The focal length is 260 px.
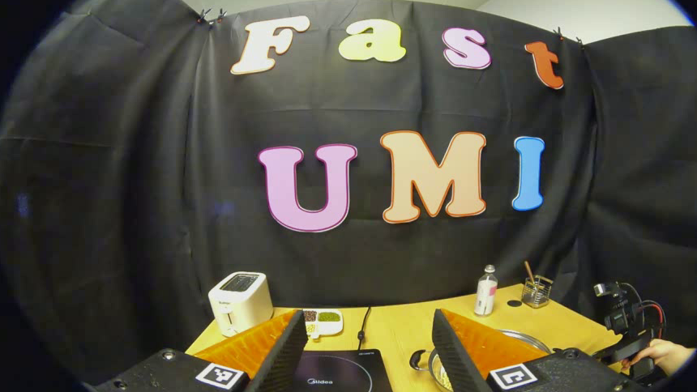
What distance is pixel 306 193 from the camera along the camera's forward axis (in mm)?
777

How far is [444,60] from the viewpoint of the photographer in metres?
0.724

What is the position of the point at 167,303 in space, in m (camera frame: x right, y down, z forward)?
(-0.649, 0.422, 0.672)

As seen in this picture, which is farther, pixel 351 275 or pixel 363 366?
pixel 351 275

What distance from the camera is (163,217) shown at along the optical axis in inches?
27.84

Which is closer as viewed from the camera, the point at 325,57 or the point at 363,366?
the point at 363,366

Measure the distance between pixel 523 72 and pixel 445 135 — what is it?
486 millimetres

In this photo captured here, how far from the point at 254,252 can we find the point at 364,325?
0.433m

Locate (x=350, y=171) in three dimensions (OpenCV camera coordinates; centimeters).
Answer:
(0.5, -8.3, 76.1)

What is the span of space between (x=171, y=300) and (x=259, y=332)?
0.890 meters

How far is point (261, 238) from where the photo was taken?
0.791m

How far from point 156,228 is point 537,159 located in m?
1.322

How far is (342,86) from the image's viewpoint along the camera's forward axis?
0.753m

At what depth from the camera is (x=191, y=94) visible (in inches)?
30.50

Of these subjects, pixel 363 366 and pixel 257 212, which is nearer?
pixel 363 366

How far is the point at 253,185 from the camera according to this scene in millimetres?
780

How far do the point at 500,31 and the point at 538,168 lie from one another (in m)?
0.659

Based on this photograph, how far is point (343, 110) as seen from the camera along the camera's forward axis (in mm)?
754

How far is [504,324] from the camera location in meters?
0.556

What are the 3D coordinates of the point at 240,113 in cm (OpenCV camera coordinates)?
(-36.5, -30.8, 77.2)

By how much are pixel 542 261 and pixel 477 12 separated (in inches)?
46.44
